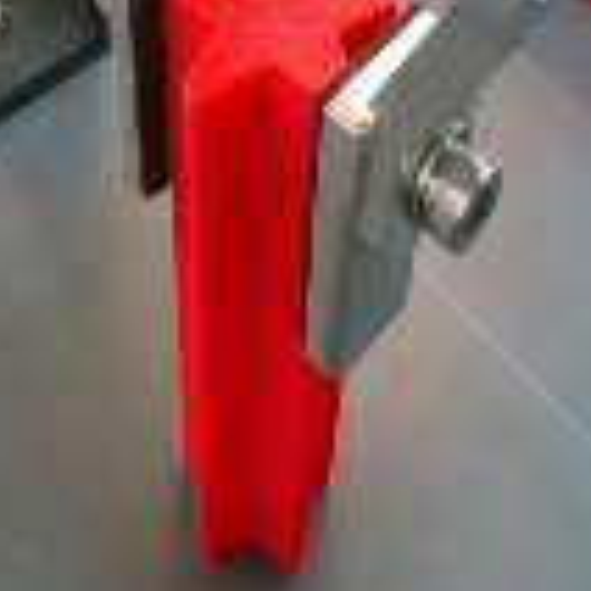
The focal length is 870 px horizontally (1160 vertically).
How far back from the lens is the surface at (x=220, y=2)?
Roughly 13.3 cm.

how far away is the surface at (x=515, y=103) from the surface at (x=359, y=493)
It's about 11.9 cm.

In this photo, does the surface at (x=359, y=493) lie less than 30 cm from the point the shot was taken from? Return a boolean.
True

